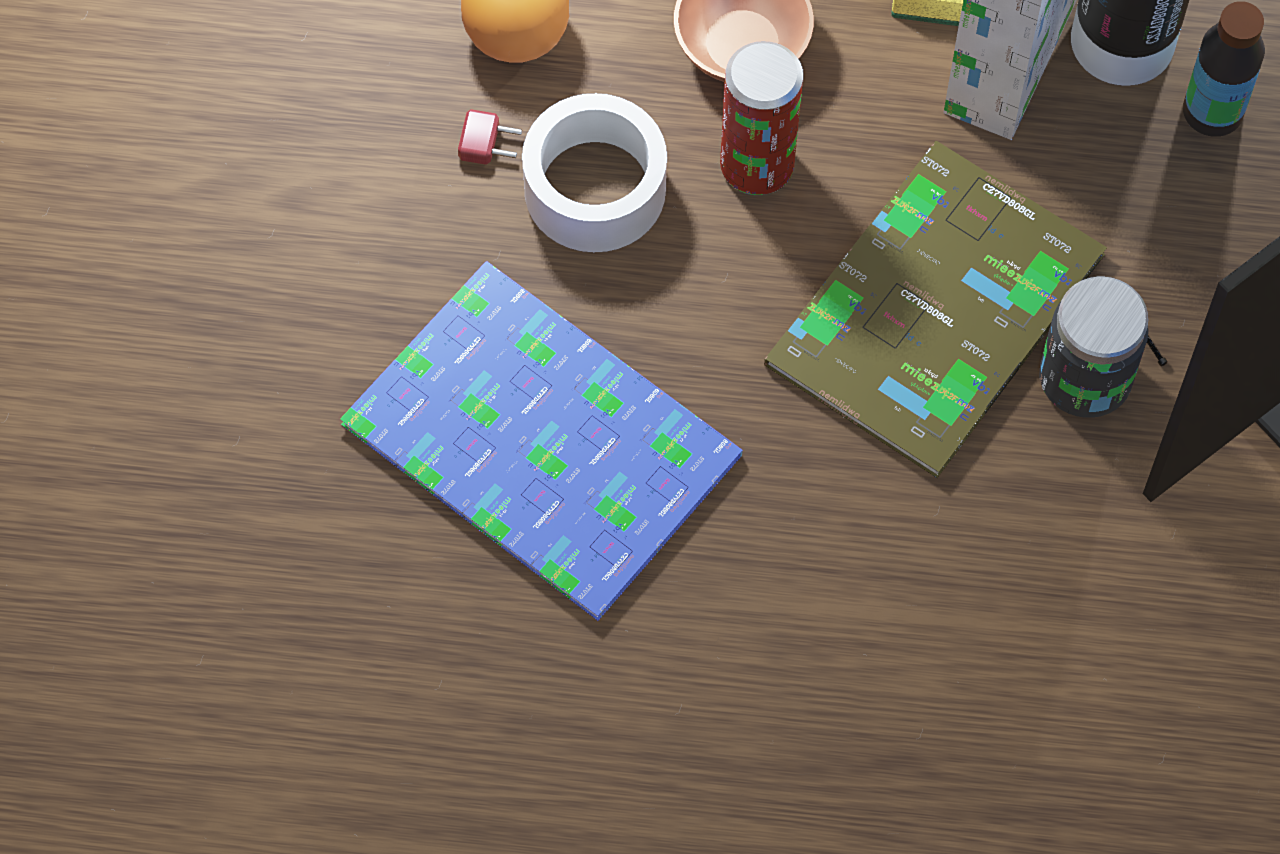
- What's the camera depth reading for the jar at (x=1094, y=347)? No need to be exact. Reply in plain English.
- The jar at (x=1094, y=347) sits about 231cm away.
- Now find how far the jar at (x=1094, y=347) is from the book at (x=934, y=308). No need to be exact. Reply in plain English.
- Estimated: 15cm.
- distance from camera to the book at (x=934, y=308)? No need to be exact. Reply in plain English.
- Maybe 242cm.
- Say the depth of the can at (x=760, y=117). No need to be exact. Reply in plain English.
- Roughly 236cm.
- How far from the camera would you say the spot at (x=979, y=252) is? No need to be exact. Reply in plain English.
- Depth: 244cm.
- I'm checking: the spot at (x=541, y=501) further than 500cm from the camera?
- Nope.
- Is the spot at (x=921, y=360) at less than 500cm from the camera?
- Yep.
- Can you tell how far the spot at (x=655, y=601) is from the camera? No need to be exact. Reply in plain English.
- Maybe 235cm.
